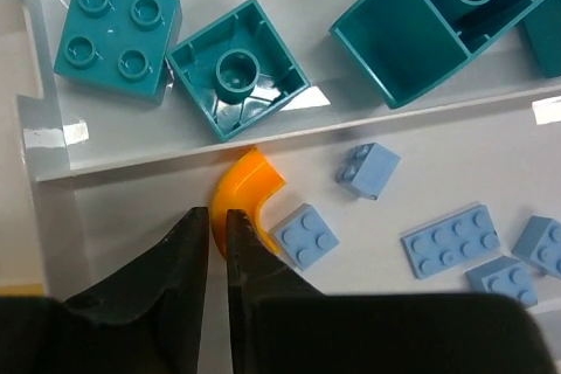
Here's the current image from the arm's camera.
Input: Imagine showing someone this image flipped left-to-right; which object would they see farther right, the curved orange lego located at column 253, row 180 or the small light blue brick located at column 548, row 244? Format: JSON
Output: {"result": "the curved orange lego"}
Input: Suppose the gripper picks items starting from the bottom of the frame and working up. Which of the small light blue brick located at column 548, row 244 or the curved orange lego located at column 253, row 180 does it pick second? Format: JSON
Output: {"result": "the curved orange lego"}
Input: A box must be placed so both the small light blue brick located at column 548, row 244 and the curved orange lego located at column 253, row 180 are to its right in the image. Which one should it sit just beside, the small light blue brick located at column 548, row 244 or the curved orange lego located at column 253, row 180? Format: JSON
Output: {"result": "the curved orange lego"}
Input: In pixel coordinates where y counts downward from the top row, which of the small light blue brick located at column 548, row 244 or the curved orange lego located at column 253, row 180 has the smaller y value? Format: JSON
Output: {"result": "the curved orange lego"}
